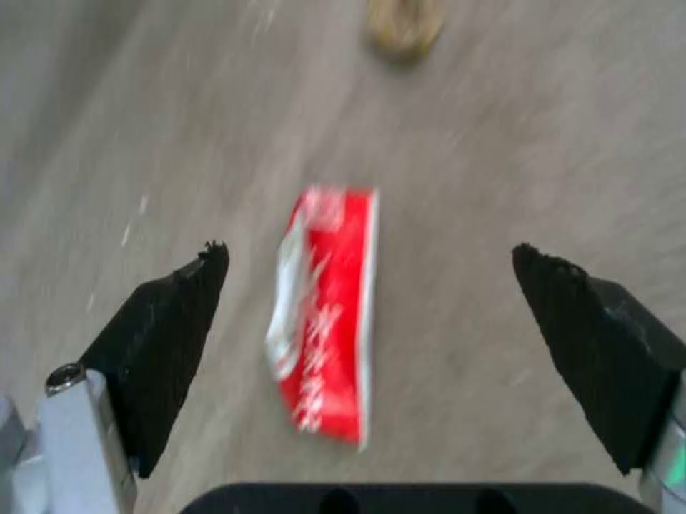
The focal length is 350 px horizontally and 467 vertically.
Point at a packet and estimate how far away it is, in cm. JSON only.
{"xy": [325, 313], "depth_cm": 29.6}
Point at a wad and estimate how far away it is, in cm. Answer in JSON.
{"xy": [404, 25], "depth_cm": 35.3}
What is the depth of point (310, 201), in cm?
31.5
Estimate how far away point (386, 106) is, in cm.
36.2
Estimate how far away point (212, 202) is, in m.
0.369
